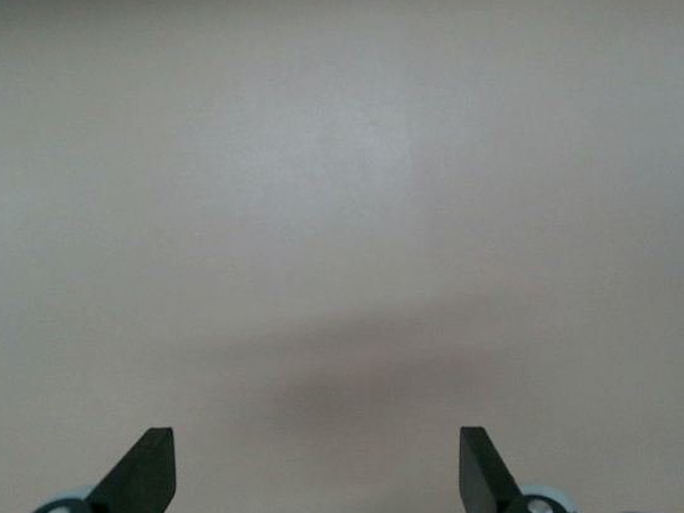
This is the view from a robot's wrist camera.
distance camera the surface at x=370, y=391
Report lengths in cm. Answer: 60.4
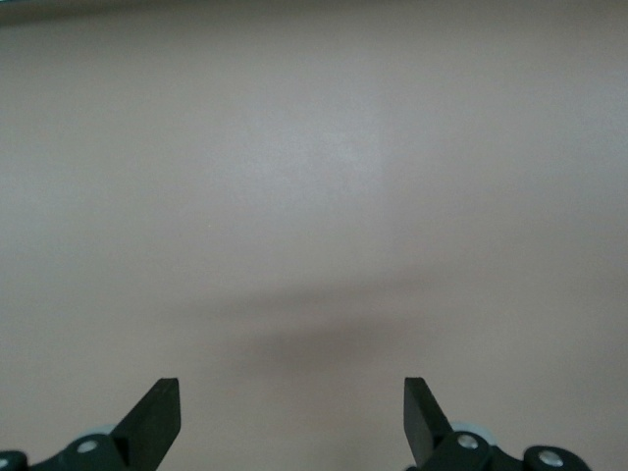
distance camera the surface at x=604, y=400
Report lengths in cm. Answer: 60.5
